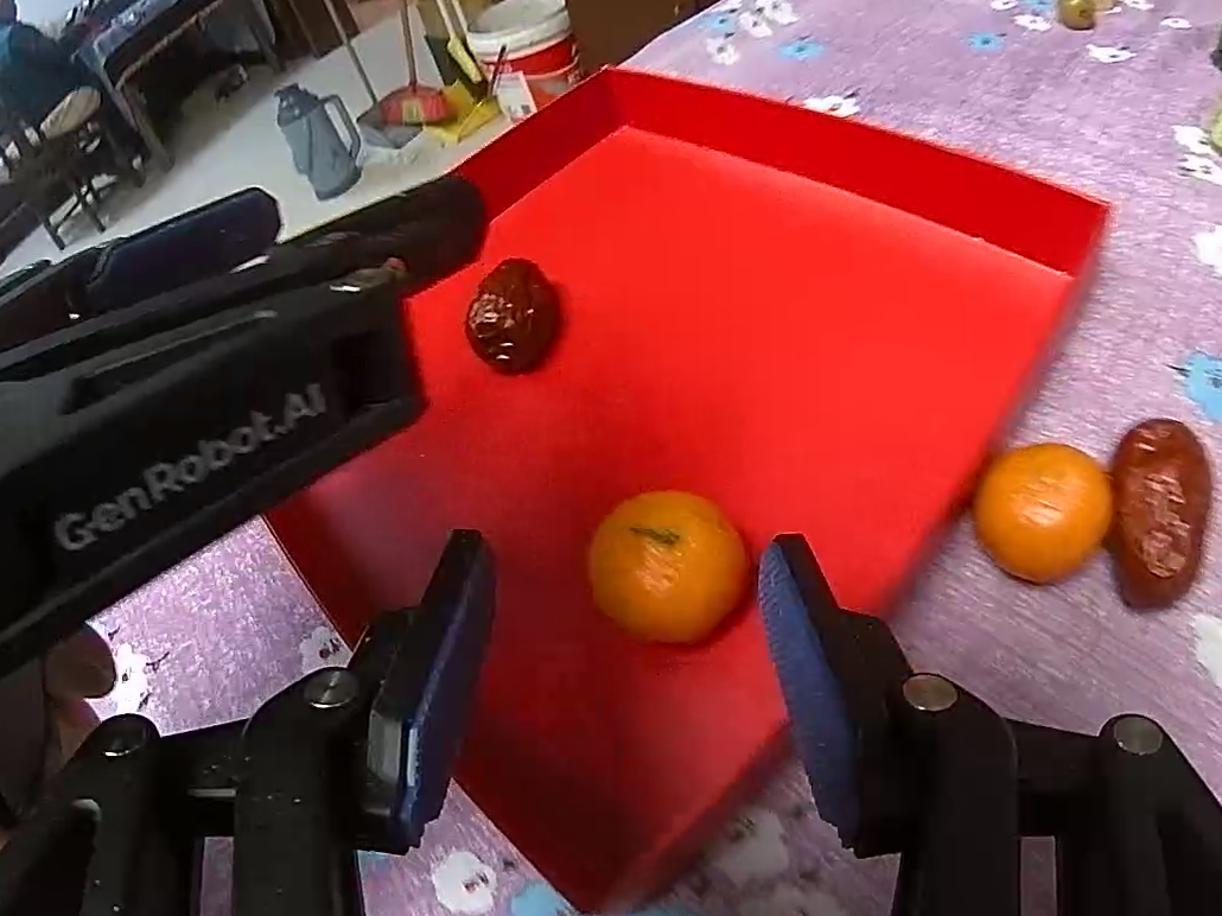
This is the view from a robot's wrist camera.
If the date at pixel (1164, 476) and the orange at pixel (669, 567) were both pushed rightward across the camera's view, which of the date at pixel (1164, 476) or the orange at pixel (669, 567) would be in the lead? the date
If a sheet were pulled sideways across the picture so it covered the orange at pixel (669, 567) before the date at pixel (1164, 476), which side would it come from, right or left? left
